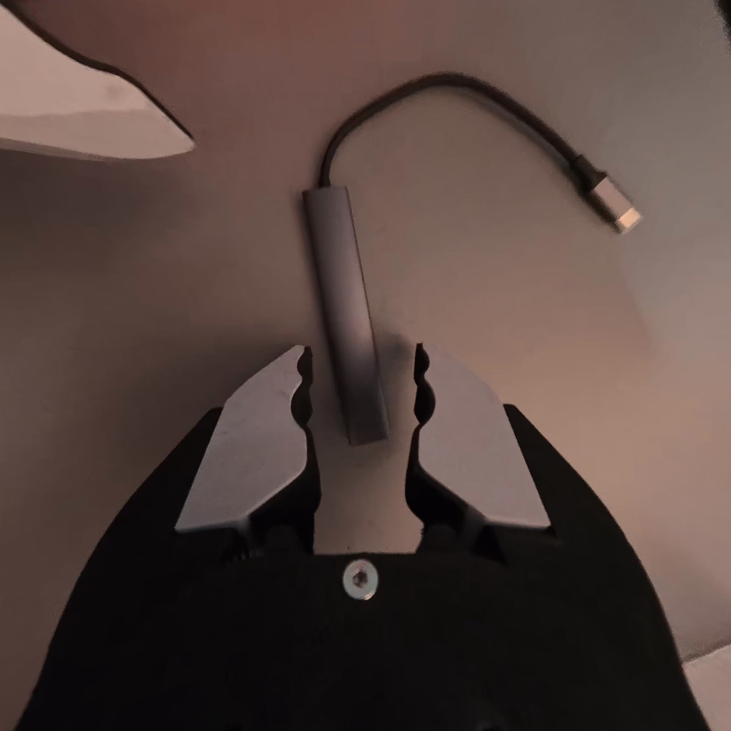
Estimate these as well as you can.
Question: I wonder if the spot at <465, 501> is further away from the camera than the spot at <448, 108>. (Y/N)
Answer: N

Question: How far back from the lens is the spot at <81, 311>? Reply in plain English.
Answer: It's about 145 mm away.

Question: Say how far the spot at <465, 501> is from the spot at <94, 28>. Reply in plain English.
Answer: Straight line: 241 mm.

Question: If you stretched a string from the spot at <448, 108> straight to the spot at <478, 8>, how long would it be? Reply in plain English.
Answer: My estimate is 49 mm.

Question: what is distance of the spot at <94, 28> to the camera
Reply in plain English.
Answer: Depth: 138 mm.

